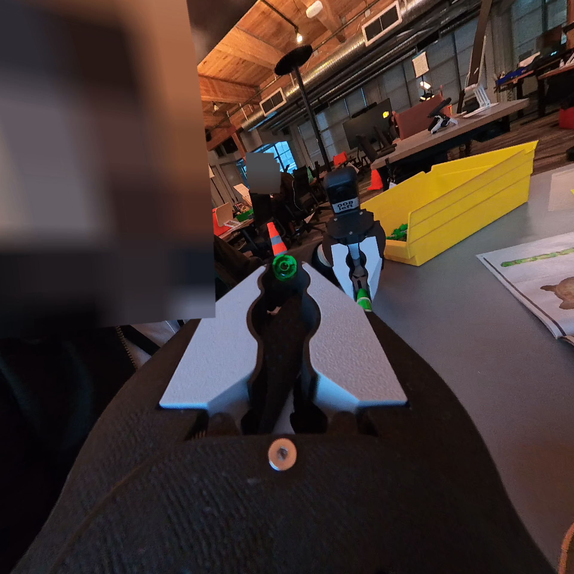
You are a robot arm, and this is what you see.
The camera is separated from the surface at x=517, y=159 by 408 mm.
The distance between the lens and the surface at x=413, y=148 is 1426 mm.
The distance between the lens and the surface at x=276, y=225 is 2943 mm.
